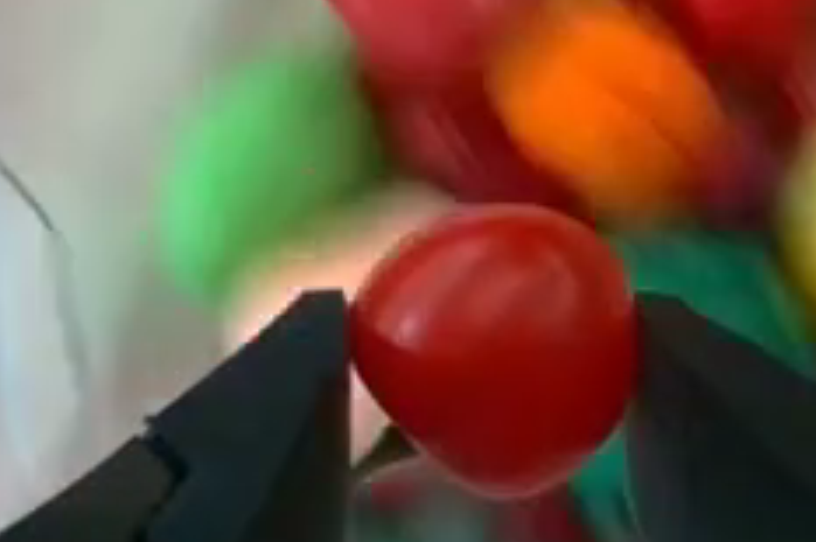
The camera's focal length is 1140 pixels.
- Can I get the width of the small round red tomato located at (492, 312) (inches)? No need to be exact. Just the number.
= 1
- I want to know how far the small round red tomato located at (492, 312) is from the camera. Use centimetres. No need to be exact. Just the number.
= 9
